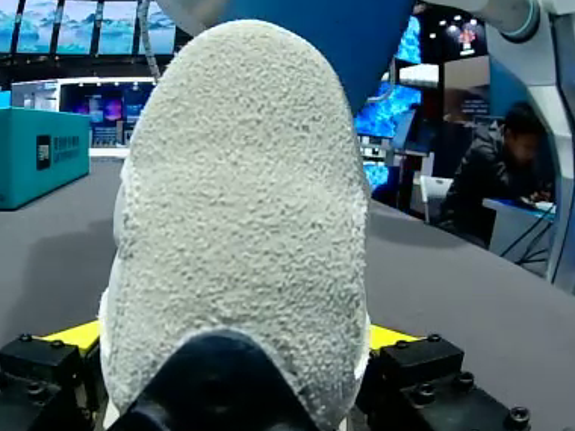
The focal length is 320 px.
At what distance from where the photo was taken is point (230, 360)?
0.150ft

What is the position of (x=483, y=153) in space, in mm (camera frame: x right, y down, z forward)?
(896, -268, 1236)

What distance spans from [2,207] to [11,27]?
621.8 cm

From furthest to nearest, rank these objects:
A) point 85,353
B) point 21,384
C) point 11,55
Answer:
point 11,55 > point 85,353 > point 21,384

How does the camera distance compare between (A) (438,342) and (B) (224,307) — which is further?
(A) (438,342)

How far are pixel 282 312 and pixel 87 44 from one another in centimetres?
596.0

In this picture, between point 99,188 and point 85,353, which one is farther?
point 99,188

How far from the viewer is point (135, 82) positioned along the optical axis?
15.349 ft

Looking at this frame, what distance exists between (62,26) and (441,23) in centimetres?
630.5

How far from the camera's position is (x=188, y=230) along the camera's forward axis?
4.9 centimetres

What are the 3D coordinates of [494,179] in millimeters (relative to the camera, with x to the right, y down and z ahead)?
(920, -150, 1197)

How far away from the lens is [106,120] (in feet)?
15.193

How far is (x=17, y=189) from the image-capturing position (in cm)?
31.6

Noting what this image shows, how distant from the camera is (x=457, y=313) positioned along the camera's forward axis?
8.12 inches

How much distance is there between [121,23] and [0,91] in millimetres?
2512

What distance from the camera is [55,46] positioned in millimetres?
3804

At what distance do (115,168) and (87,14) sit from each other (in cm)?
542.4

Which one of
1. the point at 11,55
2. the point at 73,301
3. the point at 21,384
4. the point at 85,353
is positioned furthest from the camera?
the point at 11,55

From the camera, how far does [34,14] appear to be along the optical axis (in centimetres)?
341.0

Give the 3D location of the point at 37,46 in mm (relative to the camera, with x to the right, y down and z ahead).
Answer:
(-4175, -2944, 3645)

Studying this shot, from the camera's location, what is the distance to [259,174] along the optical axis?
51 mm

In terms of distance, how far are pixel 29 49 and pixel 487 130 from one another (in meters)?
6.291

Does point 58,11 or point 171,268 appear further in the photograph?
point 58,11
